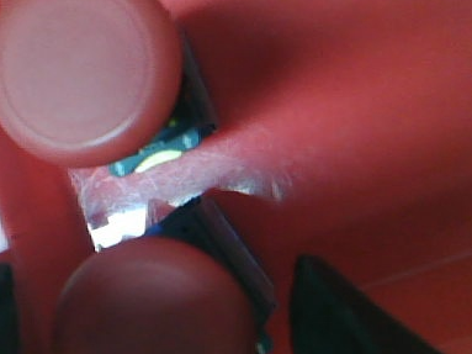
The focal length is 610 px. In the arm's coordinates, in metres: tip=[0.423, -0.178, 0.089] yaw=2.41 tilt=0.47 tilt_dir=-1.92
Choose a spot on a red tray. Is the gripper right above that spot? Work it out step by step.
Red tray: pixel (361, 3)
Spot straight below the gripper: (167, 309)
Error right in the image ≈ 0.047 m
Error up in the image ≈ 0.075 m
Image right, in the arm's axes = (cos(yaw), sin(yaw)) = (cos(2.41), sin(2.41)) = (-0.744, 0.668)
Image up, in the arm's axes = (-sin(yaw), cos(yaw)) = (-0.668, -0.744)
Move = error right × image right + error up × image up = 0.047 × (-0.744, 0.668) + 0.075 × (-0.668, -0.744) = (-0.085, -0.024) m
Target = tip + move = (0.423, -0.178) + (-0.085, -0.024) = (0.338, -0.202) m
Length of the move = √((-0.085)² + (-0.024)²) = 0.088 m
Lined up (within 0.02 m)? 0.088 ≥ 0.02, so no
